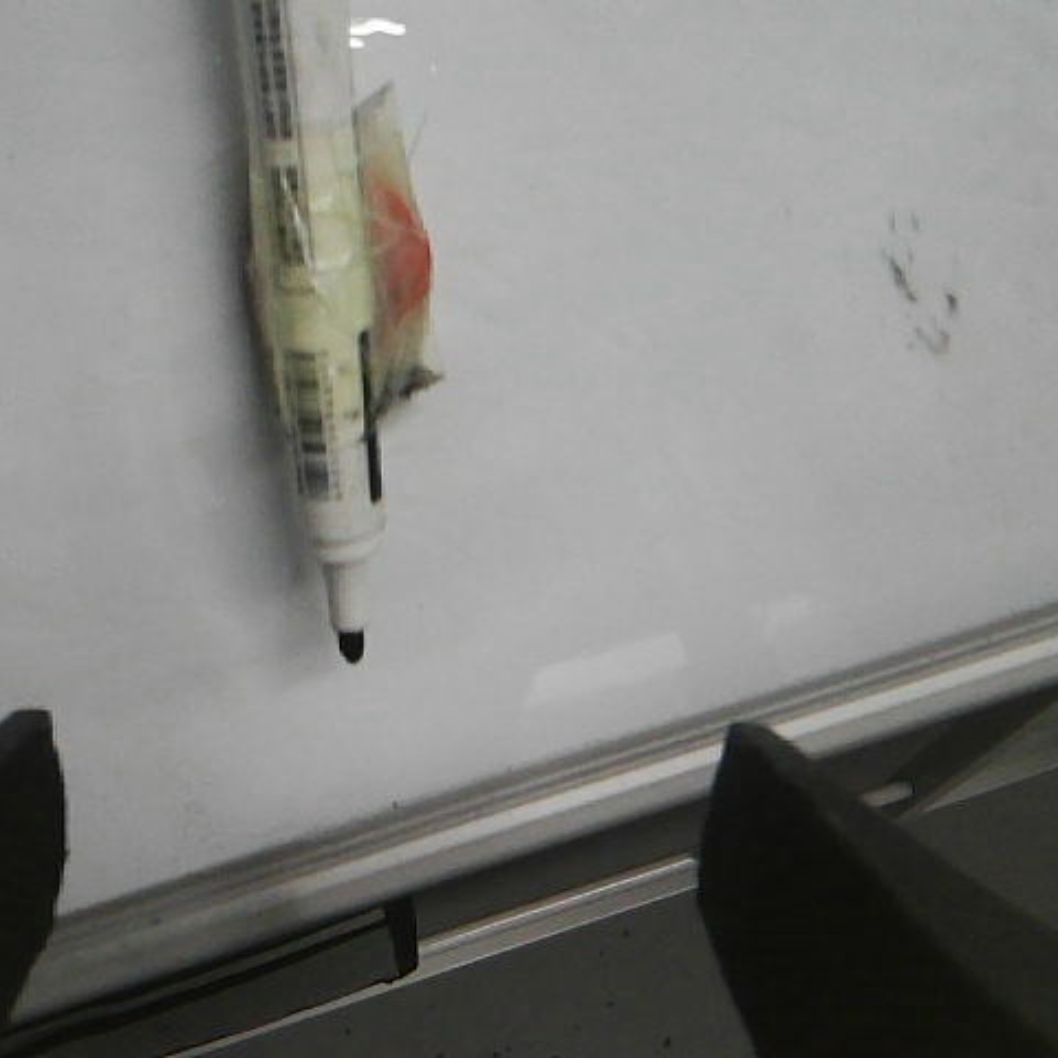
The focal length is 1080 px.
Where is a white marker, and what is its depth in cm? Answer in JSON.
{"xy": [311, 274], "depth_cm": 16.1}
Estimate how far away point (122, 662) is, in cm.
20.4
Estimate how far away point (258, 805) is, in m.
0.23
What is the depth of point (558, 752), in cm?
23.7
